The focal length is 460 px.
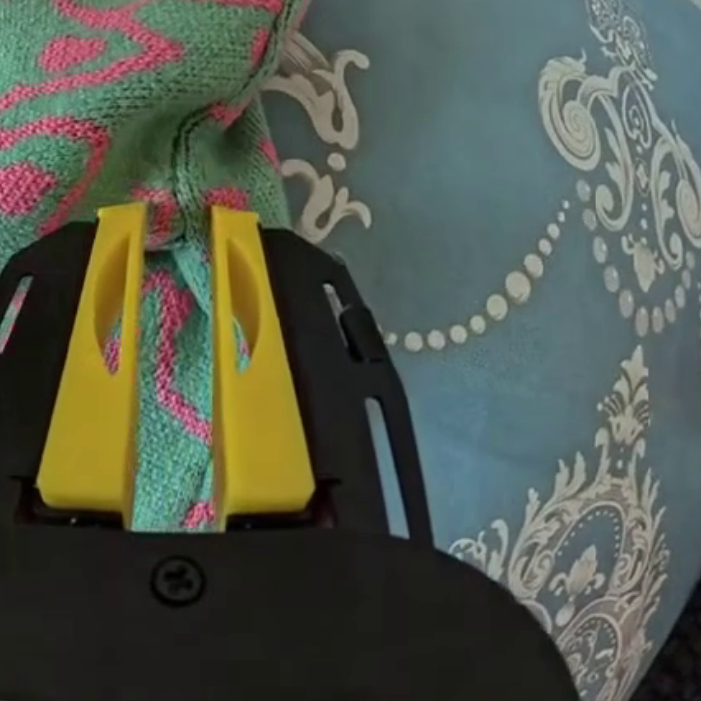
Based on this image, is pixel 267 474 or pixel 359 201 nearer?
pixel 267 474

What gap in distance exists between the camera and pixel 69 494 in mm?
57

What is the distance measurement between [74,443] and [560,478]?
31.4 cm

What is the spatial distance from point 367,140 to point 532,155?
0.419 feet

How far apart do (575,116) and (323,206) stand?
23.2 centimetres

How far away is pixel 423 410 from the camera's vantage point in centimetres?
26.2

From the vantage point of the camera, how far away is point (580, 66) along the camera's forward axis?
33.0 centimetres

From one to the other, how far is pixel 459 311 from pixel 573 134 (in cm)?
17.8

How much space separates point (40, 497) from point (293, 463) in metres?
0.039

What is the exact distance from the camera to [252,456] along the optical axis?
71 mm

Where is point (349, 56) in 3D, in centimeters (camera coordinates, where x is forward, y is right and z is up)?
(24.5, 1.0, 17.1)

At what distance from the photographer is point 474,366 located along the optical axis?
0.902ft

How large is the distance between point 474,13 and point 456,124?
10.4cm

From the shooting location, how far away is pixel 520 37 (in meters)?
0.304

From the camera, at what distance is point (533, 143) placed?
30.0 cm

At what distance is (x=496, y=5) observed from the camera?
0.296 meters

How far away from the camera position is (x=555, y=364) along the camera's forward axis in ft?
0.989

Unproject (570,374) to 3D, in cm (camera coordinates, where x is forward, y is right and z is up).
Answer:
(30.7, 14.7, -2.1)

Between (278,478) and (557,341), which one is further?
(557,341)

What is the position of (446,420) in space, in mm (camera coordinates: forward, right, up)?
(268, 55, -39)

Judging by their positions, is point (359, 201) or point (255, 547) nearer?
point (255, 547)
